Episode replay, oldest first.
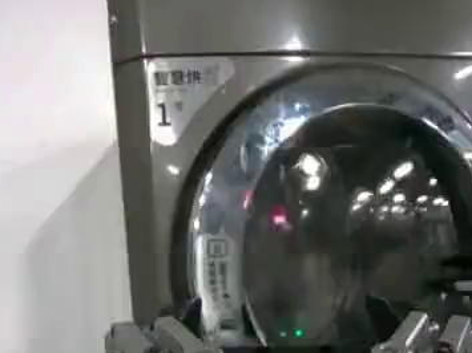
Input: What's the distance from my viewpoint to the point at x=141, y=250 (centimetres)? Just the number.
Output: 63.0
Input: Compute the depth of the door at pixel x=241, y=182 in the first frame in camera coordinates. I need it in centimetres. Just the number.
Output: 61.1
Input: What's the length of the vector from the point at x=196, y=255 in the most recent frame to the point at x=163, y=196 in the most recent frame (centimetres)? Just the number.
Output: 10.3
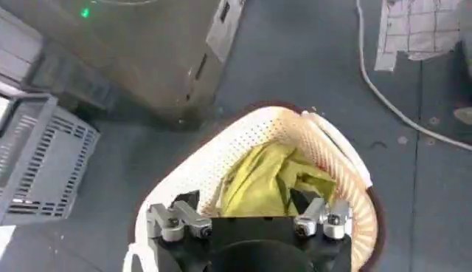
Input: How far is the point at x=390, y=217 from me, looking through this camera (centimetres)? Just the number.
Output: 36.0
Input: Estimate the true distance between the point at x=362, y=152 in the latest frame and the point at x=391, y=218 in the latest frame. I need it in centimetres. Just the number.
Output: 10.9
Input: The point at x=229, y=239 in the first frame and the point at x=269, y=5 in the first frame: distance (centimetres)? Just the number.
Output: 38.7
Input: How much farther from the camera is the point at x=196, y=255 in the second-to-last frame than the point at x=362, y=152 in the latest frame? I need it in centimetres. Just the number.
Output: 16.4
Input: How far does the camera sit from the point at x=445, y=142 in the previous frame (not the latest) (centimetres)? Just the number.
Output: 69.9
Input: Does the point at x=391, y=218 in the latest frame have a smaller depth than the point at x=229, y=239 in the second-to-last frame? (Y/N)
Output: Y.
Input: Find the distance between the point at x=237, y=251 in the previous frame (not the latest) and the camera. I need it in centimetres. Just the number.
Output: 57.7
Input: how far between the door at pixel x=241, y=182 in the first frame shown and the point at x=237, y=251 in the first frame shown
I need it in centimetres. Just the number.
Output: 9.7
